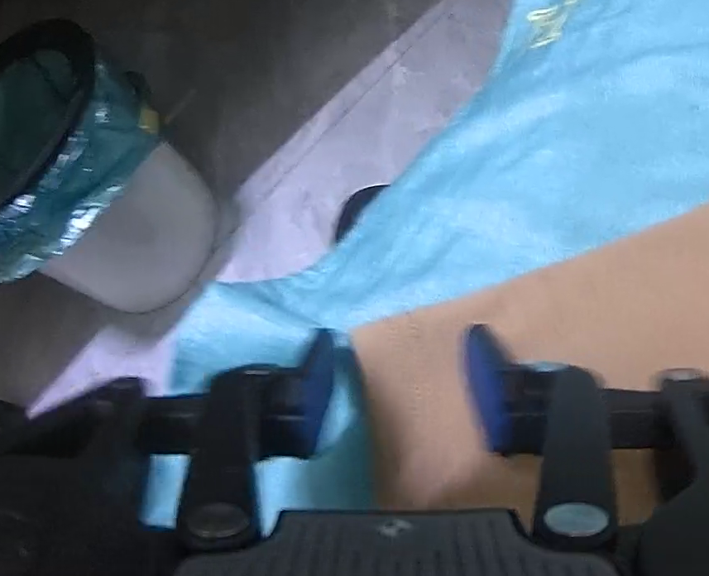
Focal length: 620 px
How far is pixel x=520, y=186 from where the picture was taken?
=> Somewhere near 0.20 metres.
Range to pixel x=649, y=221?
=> Close to 0.18 metres.
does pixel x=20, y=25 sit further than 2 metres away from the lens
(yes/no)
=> No
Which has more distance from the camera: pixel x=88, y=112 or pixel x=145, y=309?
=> That's pixel x=145, y=309.
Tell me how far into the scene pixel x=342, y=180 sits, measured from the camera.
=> The camera is 0.70 metres from pixel x=342, y=180.
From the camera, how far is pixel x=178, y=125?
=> About 0.80 metres from the camera.
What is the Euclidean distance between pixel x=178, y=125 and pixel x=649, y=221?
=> Approximately 0.74 metres.
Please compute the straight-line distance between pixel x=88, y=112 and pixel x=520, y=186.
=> Best guess: 0.41 metres.
